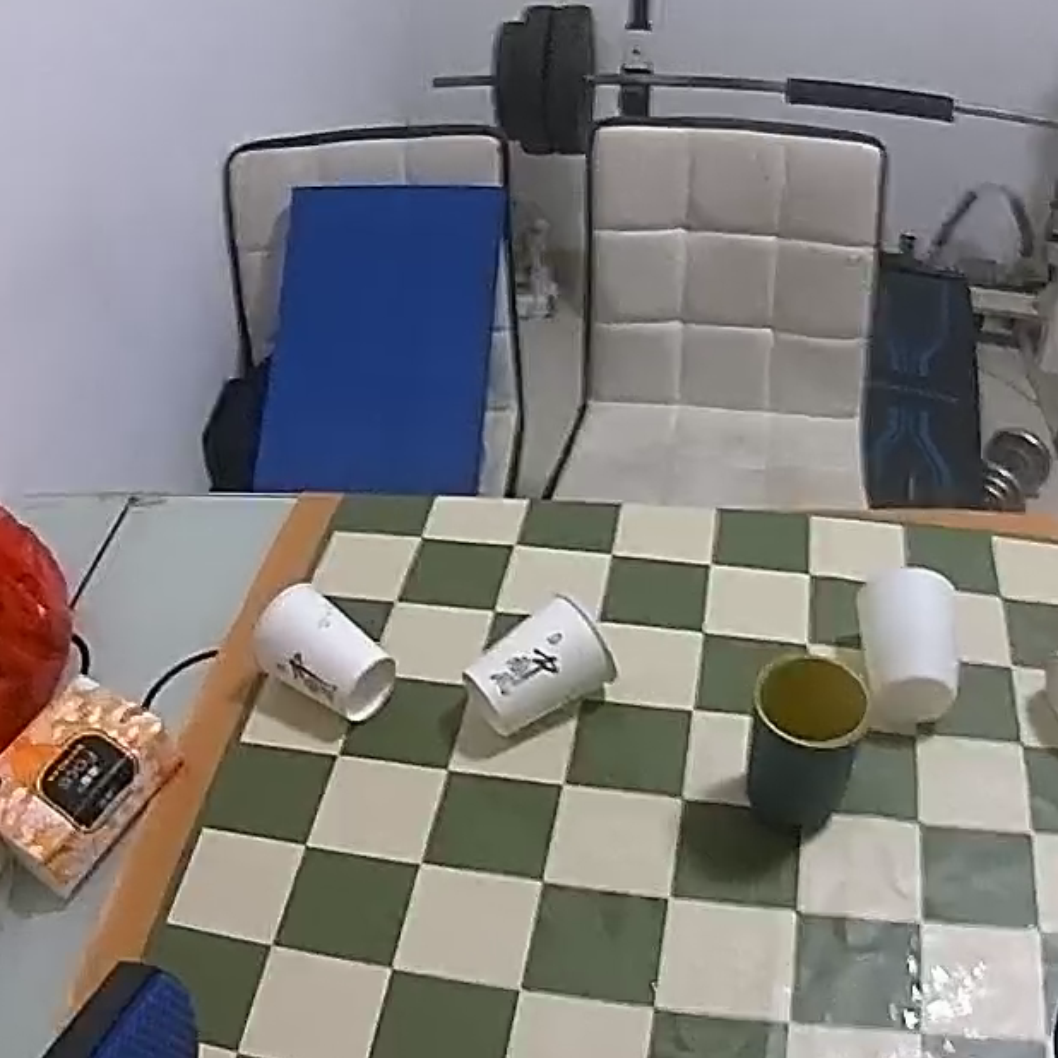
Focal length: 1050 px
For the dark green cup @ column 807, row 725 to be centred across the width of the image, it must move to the left.
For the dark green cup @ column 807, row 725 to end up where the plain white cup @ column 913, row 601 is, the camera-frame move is 89 mm right, 82 mm up and 66 mm forward.
